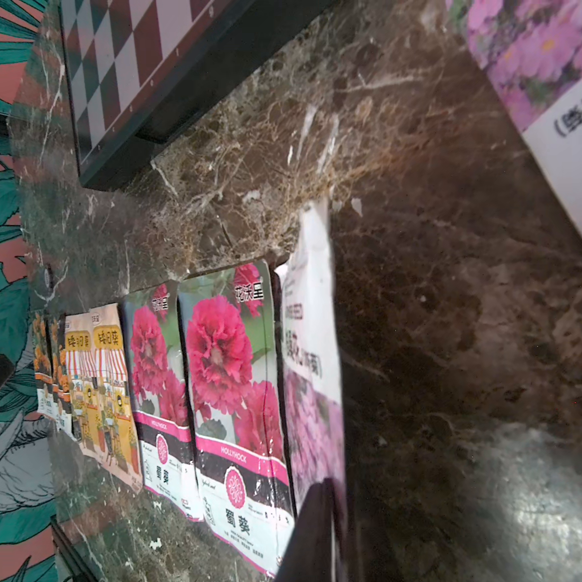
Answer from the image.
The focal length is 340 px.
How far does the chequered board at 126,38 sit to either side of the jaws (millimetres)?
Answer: Compared with the fingertips, the chequered board at 126,38 sits off to the side by 130 millimetres left.
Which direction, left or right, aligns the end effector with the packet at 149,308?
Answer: The packet at 149,308 lies to the gripper's left.
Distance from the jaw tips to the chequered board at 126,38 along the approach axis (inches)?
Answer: Looking down the gripper's axis, the fingertips are behind the chequered board at 126,38 by 7.5 inches.
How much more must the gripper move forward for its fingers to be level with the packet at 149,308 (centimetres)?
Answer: Counting only the direction the gripper points, the packet at 149,308 is ahead of the jaw tips by 18.4 centimetres.
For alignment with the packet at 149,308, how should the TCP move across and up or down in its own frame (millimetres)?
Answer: In the gripper frame, pointing the fingers straight at the packet at 149,308 calls for a shift of 154 millimetres left and 37 millimetres down.
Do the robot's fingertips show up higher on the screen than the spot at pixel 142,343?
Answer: No.
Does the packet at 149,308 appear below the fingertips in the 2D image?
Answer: No.
